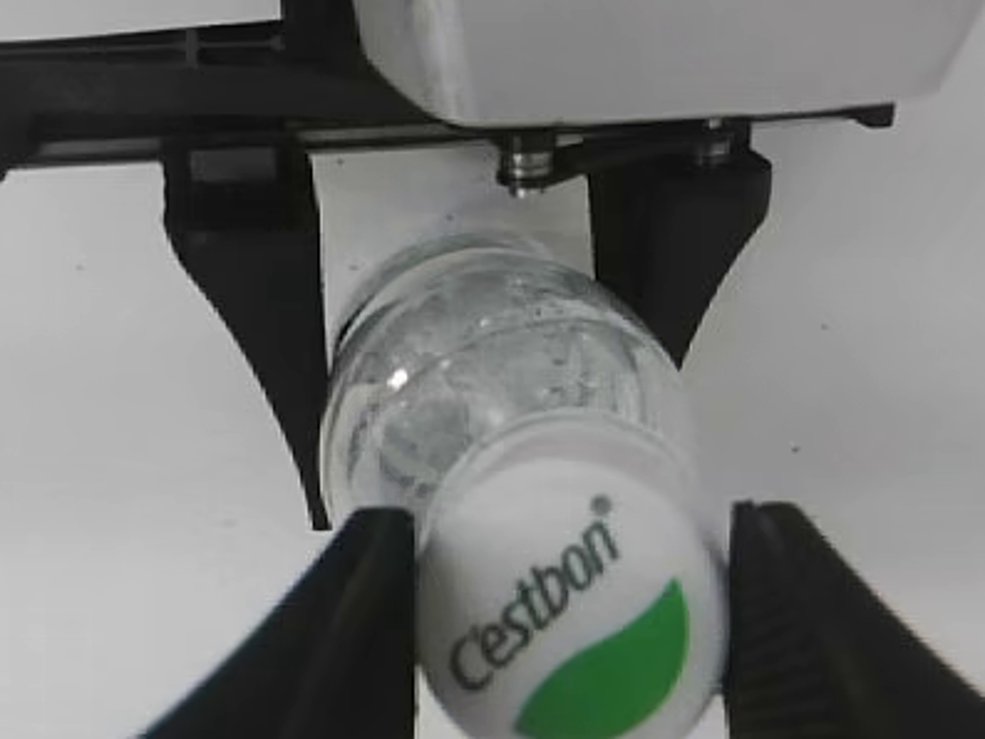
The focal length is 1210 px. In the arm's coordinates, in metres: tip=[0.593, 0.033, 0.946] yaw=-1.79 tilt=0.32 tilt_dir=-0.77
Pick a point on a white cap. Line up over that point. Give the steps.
White cap: pixel (576, 648)
Spot straight below the gripper: (577, 601)
Gap right in the picture ≈ -0.002 m
Gap up in the picture ≈ -0.002 m
Picture right, in the arm's axes = (cos(yaw), sin(yaw)) = (cos(-1.79), sin(-1.79)) = (-0.217, -0.976)
Picture up, in the arm's axes = (-sin(yaw), cos(yaw)) = (0.976, -0.217)
Move = gap right * picture right + gap up * picture up = -0.002 * (-0.217, -0.976) + (-0.002) * (0.976, -0.217) = (-0.002, 0.002) m
Goal = tip + move = (0.593, 0.033) + (-0.002, 0.002) = (0.591, 0.035) m
Length of the move = sqrt((-0.002)^2 + 0.002^2) = 0.003 m
Lined up before the move (within 0.02 m)? 0.003 < 0.02, so yes
